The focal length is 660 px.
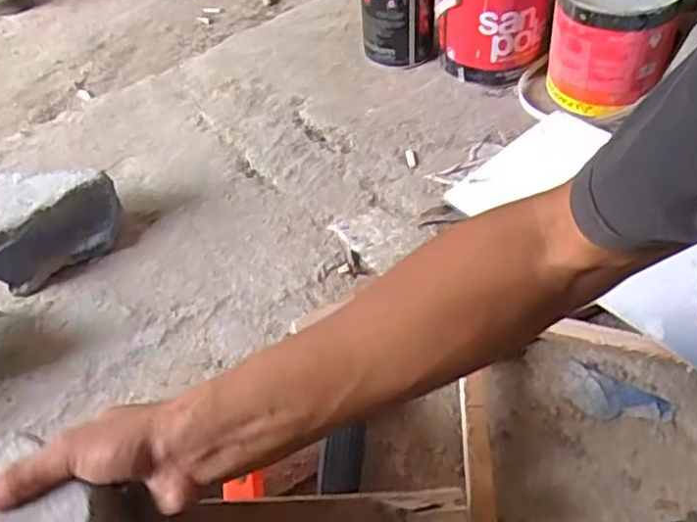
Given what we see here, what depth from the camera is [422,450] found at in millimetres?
582

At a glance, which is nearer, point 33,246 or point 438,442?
point 438,442

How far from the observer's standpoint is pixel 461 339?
0.390 meters

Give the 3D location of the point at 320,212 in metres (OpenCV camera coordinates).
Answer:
(-0.034, -0.059, 0.784)

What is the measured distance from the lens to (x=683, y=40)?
786 mm

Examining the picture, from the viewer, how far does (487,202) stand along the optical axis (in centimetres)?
76.0

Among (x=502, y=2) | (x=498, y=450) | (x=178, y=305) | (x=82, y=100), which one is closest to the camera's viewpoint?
(x=498, y=450)

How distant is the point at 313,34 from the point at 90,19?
0.421m

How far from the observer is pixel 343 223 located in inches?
30.13

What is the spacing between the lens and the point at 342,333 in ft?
1.285

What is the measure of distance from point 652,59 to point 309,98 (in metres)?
0.462

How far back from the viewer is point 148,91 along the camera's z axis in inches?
37.39

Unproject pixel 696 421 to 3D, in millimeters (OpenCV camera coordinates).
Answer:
(310, 143, 580)

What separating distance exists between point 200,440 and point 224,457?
1.8cm

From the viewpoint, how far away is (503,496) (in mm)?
552

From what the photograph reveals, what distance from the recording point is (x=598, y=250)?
14.19 inches

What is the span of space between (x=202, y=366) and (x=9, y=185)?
0.302m

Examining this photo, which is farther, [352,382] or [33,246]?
[33,246]

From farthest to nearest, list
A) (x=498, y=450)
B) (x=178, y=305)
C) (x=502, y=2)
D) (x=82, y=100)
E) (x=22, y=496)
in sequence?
(x=82, y=100) > (x=502, y=2) > (x=178, y=305) > (x=498, y=450) > (x=22, y=496)

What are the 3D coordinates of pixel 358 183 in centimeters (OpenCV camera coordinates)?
(1.2, -9.7, 81.6)

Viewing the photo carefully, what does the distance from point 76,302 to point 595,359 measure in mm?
535

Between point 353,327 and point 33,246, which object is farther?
point 33,246

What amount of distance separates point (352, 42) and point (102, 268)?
1.742 feet
